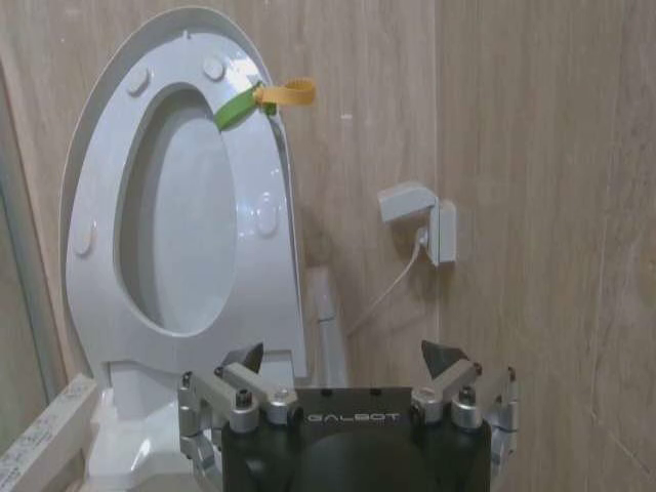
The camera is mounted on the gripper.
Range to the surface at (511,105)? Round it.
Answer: Looks like 42 cm.
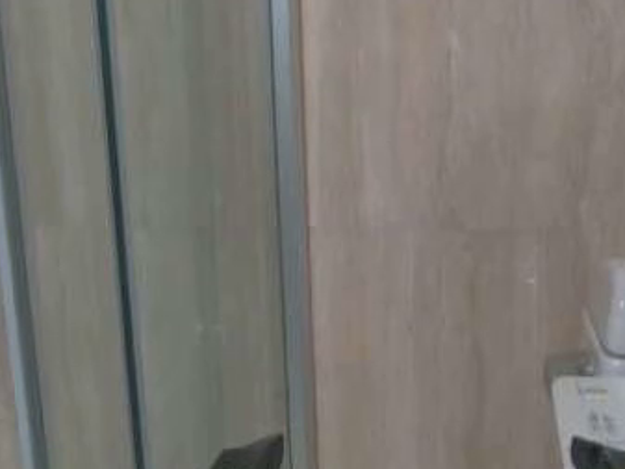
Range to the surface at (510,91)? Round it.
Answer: Looks like 76 cm.
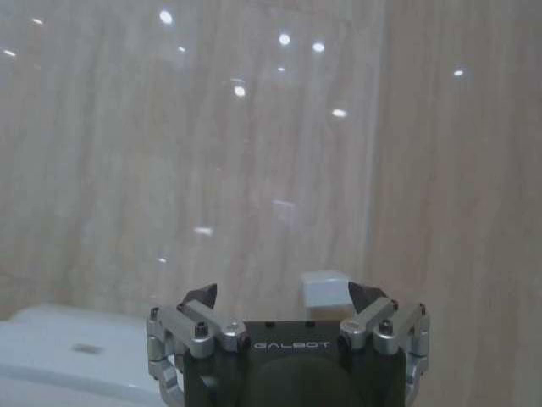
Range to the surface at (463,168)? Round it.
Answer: Looks like 33 cm.
